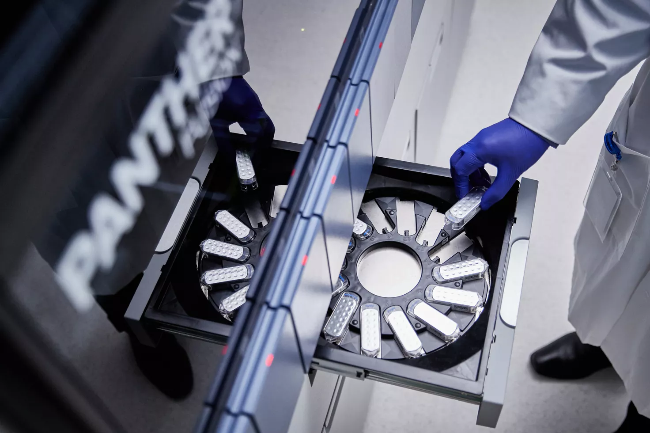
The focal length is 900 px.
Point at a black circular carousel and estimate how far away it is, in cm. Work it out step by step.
Pixel: (405, 284)
Edges: (364, 354), (450, 203)
Size in the image = √((450 - 364)² + (354 - 203)²) = 174 px
Physical size ≈ 24.4 cm
Distance from the camera = focal length · physical size / size in the image = 900 · 24.4 / 174 = 126.2 cm
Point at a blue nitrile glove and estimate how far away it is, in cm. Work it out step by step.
Pixel: (497, 153)
Edges: (455, 186), (536, 134)
Size in the image = √((536 - 455)² + (186 - 134)²) = 96 px
Physical size ≈ 15.2 cm
Distance from the camera = focal length · physical size / size in the image = 900 · 15.2 / 96 = 142.5 cm
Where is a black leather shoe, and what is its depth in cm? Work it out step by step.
Pixel: (568, 358)
Edges: (530, 359), (608, 359)
Size in the image = 608 - 530 = 78 px
Physical size ≈ 16.3 cm
Distance from the camera = focal length · physical size / size in the image = 900 · 16.3 / 78 = 188.1 cm
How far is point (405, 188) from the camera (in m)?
1.349
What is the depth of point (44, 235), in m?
1.039
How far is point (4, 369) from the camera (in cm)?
100.2
